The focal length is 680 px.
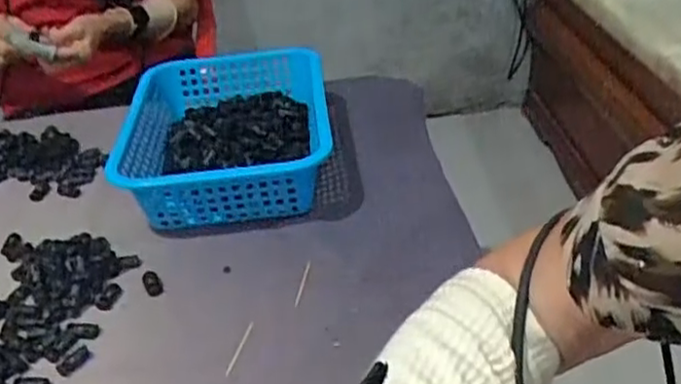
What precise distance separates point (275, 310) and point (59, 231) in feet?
0.888

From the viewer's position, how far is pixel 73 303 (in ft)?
2.001

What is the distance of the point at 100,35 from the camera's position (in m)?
1.018

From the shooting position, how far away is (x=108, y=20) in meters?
1.025

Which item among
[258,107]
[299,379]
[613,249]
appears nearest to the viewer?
[613,249]

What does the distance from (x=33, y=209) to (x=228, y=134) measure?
0.230 meters

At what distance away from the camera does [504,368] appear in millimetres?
288

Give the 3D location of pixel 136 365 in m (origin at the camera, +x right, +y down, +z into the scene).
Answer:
(-0.164, 0.139, 0.550)

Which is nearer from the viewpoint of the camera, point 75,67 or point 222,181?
point 222,181

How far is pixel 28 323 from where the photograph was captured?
0.596 metres

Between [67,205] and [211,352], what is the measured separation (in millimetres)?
303

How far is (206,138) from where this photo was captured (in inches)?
30.66

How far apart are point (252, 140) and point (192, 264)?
0.176 metres

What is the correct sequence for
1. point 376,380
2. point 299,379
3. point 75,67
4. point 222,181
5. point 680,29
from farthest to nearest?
point 680,29 > point 75,67 > point 222,181 > point 299,379 > point 376,380

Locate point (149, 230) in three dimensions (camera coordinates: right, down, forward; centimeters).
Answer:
(-19.6, 3.9, 70.3)

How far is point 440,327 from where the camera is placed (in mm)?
291

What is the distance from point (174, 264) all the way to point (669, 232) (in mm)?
492

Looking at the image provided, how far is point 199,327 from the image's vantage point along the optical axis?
57.9 centimetres

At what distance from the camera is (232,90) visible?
0.903 m

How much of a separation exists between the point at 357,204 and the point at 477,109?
126.0 centimetres

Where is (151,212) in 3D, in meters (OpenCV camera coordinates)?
(-0.190, 0.021, 0.688)

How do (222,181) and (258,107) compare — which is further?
(258,107)

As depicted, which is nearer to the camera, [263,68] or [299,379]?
[299,379]
